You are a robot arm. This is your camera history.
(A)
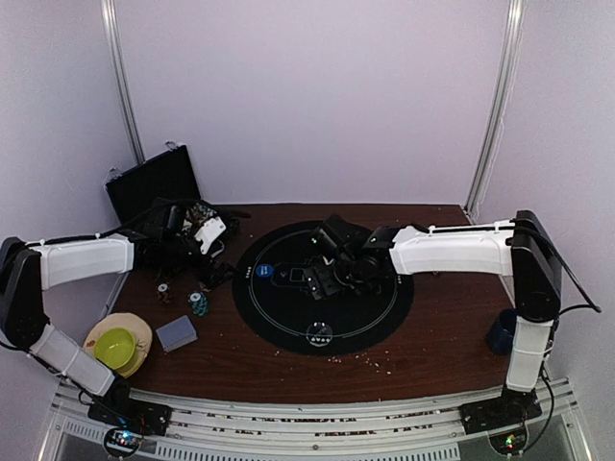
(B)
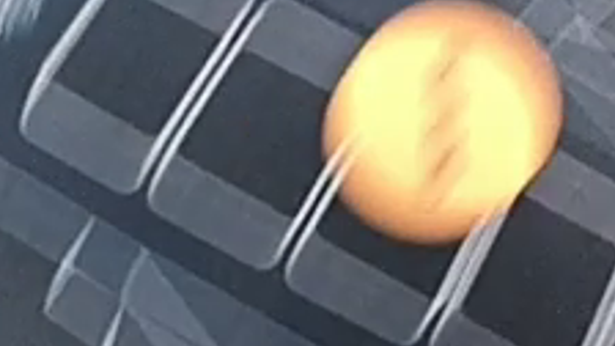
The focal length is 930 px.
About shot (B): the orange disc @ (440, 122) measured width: 0.050 m
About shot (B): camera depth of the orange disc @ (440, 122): 0.211 m
